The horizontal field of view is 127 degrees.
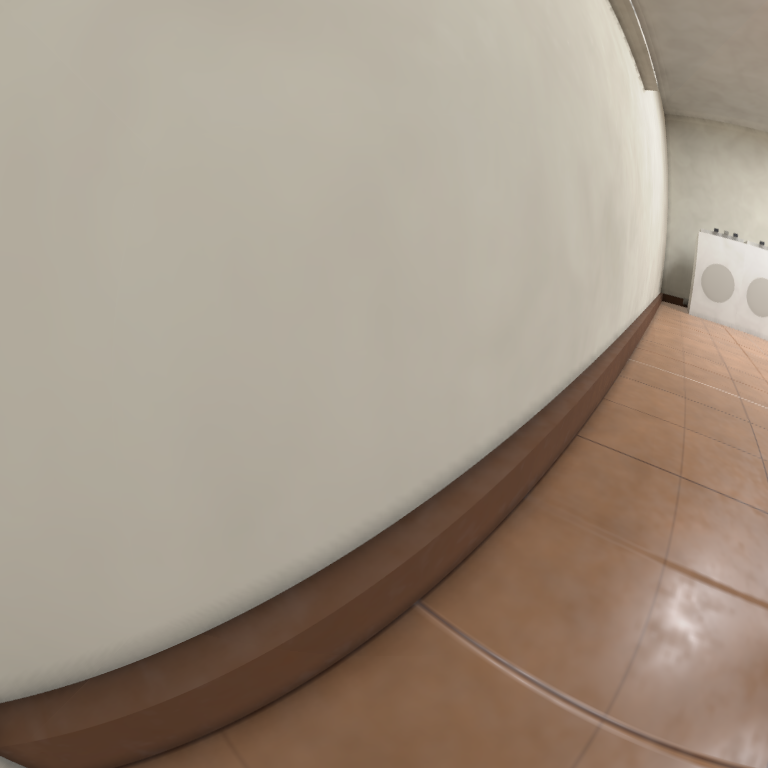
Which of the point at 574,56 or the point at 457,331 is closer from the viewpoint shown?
the point at 457,331

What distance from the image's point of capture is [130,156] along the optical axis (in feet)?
0.387

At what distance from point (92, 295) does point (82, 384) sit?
4.8 centimetres

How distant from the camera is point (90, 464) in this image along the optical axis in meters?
0.149

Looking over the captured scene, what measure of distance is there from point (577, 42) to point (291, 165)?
824 mm

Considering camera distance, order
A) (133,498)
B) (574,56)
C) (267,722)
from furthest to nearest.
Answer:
(574,56) → (267,722) → (133,498)

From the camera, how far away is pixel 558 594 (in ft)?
1.258

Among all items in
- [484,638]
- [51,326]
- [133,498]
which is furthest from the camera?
[484,638]

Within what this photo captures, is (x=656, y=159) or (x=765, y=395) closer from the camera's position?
(x=765, y=395)

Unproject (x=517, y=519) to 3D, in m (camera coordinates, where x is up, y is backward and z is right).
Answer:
(-0.232, -0.533, 0.228)

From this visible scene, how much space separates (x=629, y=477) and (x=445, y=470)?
0.491 m

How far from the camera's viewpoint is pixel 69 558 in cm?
14.1

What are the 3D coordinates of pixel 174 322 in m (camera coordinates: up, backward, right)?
(0.035, -0.169, -0.118)

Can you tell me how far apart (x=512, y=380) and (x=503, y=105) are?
384 mm

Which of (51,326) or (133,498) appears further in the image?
(133,498)

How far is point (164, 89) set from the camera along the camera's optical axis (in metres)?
0.112

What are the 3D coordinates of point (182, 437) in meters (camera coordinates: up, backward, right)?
(-0.033, -0.190, -0.126)

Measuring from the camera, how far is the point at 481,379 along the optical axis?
426 millimetres

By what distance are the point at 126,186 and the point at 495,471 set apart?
1.678 ft

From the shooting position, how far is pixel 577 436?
76.6 centimetres

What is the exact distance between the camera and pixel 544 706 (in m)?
0.237

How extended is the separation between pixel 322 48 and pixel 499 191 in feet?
0.836

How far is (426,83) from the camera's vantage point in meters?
0.226
